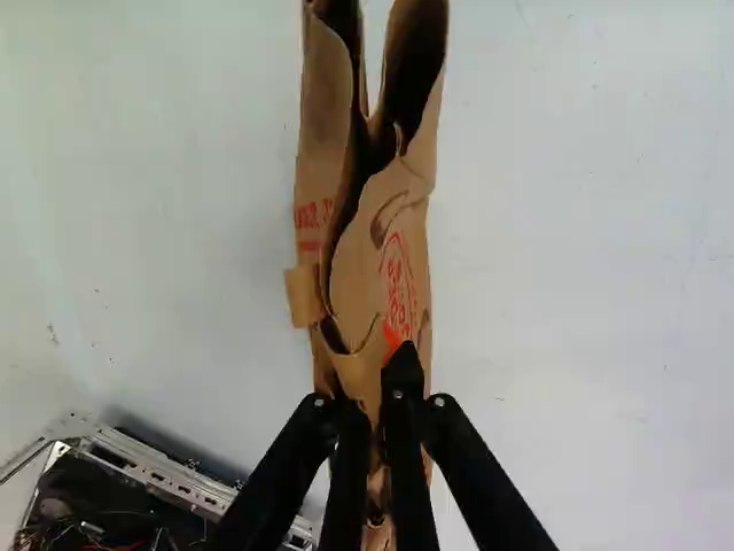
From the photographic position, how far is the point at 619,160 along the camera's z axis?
428 mm

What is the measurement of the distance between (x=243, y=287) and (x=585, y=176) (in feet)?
1.91

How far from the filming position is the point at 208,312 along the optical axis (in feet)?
1.52

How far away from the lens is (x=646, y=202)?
44.8cm

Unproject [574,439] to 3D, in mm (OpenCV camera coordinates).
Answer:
(429, 335, 585)

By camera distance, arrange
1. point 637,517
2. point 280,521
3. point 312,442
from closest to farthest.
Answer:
point 280,521 → point 312,442 → point 637,517

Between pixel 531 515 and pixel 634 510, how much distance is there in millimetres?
983

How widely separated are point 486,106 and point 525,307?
333 millimetres

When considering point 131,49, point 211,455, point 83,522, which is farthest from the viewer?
point 211,455

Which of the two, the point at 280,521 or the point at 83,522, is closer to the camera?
the point at 280,521

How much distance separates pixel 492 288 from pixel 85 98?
2.223 feet

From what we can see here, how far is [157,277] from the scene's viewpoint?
44.3 cm

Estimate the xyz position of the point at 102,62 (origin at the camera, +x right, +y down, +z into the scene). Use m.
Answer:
(-0.376, -0.305, 0.356)

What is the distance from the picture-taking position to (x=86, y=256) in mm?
427

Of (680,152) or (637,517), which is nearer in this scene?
(680,152)

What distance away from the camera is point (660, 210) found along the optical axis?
0.45 meters

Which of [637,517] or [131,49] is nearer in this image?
[131,49]

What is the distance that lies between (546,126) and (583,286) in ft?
0.91

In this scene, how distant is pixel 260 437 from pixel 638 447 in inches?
32.71

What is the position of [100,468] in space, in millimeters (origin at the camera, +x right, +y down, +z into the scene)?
(-458, 305, 434)

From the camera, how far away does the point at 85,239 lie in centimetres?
42.0

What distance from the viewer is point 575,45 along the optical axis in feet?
1.25

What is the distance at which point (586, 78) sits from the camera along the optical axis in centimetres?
39.3
